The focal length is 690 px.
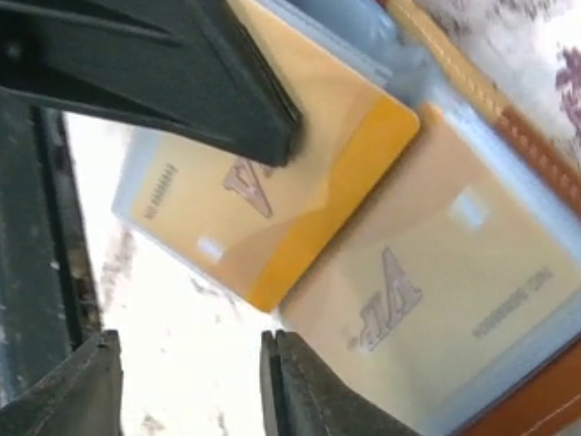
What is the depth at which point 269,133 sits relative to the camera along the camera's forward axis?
0.165m

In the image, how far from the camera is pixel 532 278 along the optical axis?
14.9 centimetres

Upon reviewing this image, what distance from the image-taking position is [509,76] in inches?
7.33

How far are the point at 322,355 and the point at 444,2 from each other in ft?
0.344

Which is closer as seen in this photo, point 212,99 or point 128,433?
point 212,99

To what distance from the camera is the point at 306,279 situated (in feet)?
0.671

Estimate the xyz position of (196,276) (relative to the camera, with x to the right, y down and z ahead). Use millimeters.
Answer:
(-35, 22, 258)

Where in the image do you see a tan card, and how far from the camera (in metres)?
[447,279], 0.165 metres

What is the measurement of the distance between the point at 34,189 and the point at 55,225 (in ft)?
0.080

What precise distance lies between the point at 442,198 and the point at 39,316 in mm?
238

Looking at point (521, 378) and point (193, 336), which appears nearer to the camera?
point (521, 378)

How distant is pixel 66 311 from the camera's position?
319 millimetres

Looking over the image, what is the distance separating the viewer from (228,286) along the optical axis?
21.1cm

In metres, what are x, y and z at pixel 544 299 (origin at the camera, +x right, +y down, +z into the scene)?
(0.052, 0.017, 0.148)

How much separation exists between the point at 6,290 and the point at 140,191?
190 millimetres

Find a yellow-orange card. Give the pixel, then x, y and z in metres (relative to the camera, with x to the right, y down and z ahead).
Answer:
(306, 182), at (0.004, -0.009, 0.179)

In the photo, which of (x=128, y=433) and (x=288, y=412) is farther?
(x=128, y=433)

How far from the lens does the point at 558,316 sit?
0.146 m

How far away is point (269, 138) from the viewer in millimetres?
166
